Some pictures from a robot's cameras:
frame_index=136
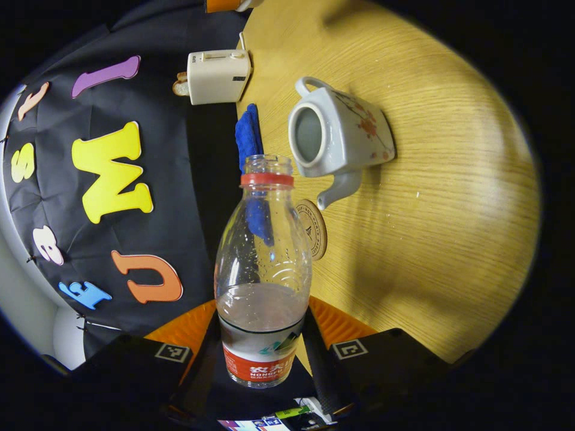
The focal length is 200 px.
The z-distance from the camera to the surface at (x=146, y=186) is 17.9 inches.
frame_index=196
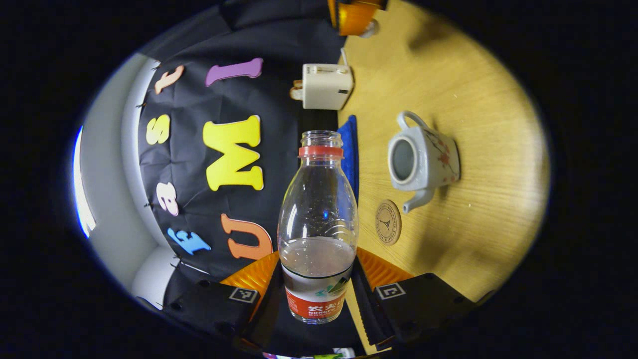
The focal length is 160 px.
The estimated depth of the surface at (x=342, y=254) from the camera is 3.5 inches.
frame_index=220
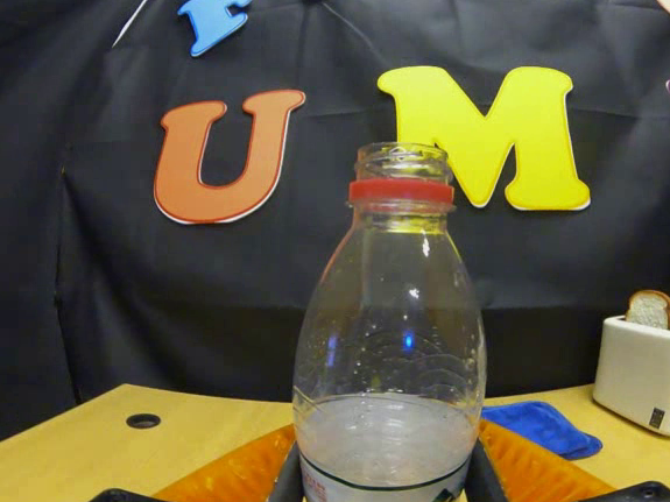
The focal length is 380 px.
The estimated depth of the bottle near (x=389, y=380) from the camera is 3.3 inches.
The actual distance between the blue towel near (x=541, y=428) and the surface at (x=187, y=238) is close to 23.4 inches.
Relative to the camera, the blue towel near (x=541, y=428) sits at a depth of 12.9 inches.
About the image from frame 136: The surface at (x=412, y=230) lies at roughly 5.6 inches from the camera.
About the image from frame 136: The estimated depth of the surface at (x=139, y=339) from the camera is 1.9 inches.
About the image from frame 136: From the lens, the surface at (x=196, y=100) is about 14.6 inches away.
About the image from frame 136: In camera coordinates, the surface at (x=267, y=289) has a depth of 3.4 inches.
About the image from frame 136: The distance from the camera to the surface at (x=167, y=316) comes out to 22.6 inches.
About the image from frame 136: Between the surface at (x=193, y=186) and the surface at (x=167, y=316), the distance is 24.8 inches.
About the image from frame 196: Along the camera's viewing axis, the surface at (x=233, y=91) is 19.2 inches out.
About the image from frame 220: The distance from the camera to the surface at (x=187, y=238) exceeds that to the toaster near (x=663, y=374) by 11.7 inches.
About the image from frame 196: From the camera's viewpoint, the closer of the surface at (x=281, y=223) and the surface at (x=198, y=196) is the surface at (x=281, y=223).
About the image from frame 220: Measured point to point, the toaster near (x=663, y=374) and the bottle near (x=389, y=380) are 16.9 inches apart.
